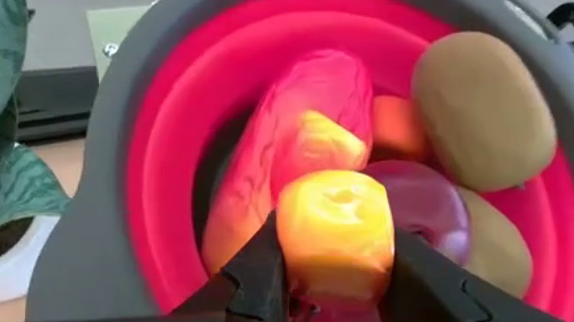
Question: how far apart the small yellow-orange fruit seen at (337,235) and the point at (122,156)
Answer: 7.9 centimetres

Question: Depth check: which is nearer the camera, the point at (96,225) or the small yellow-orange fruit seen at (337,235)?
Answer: the small yellow-orange fruit seen at (337,235)

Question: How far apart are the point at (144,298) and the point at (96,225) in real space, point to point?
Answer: 2.4 centimetres

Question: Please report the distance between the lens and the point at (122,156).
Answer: 13.3 centimetres

